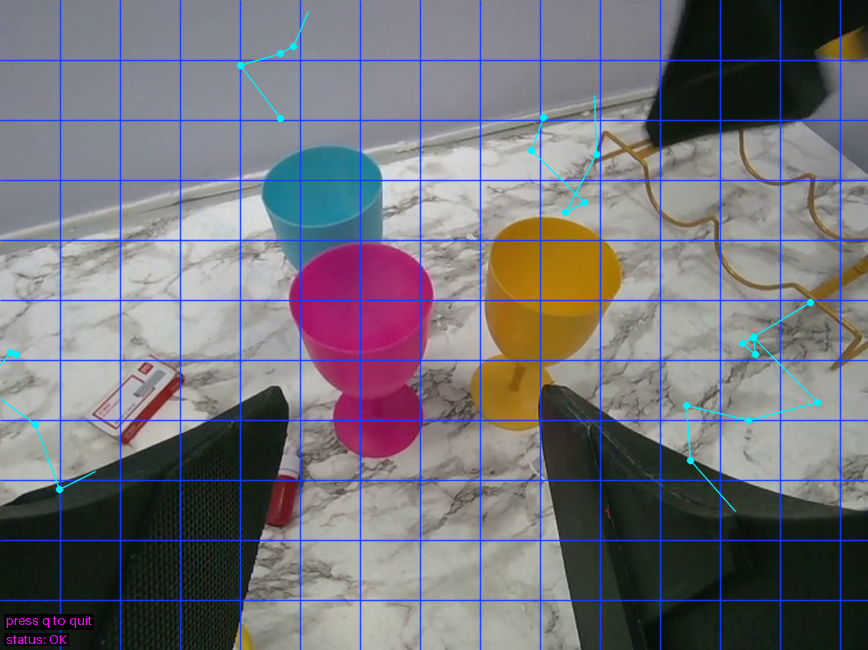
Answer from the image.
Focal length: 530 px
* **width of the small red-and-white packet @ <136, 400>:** 3.9 cm.
